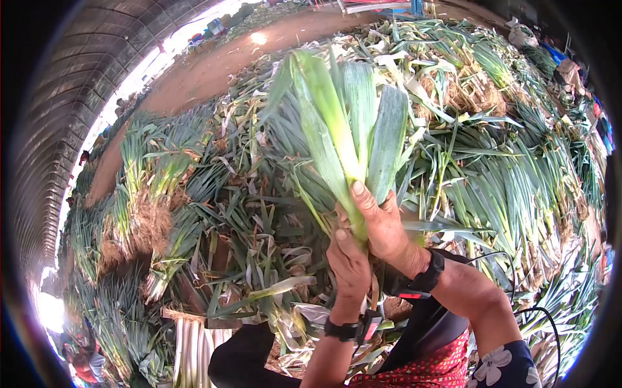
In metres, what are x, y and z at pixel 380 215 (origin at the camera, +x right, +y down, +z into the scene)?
(0.078, 0.018, 0.235)

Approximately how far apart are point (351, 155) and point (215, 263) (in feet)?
3.290

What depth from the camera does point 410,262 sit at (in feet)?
0.797

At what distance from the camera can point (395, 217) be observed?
24.6 cm

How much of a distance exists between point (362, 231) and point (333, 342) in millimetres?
191

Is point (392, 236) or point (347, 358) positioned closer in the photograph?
point (392, 236)

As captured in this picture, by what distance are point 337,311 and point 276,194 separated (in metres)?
0.766

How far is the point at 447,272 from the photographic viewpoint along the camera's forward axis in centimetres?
25.0

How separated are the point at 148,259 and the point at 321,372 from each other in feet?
5.003

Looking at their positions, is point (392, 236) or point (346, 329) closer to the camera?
point (392, 236)

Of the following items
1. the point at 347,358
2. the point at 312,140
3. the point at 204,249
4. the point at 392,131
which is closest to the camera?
the point at 392,131

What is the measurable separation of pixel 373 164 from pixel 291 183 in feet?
2.157

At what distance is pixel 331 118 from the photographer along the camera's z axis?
0.674 feet

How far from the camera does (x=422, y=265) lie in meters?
0.243

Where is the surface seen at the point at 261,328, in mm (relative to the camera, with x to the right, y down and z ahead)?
(-201, 468, 598)

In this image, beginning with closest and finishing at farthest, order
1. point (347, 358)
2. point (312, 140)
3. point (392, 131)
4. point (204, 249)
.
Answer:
point (392, 131) < point (312, 140) < point (347, 358) < point (204, 249)

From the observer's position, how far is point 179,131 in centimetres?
123.2

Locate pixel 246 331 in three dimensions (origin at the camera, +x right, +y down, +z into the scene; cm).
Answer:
(-24.2, 45.0, 54.3)

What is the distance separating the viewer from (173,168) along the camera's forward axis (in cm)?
105.5

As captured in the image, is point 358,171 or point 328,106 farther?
point 358,171

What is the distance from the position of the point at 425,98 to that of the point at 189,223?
150.7 cm

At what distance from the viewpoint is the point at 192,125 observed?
1330 mm

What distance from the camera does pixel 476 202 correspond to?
2.189 feet
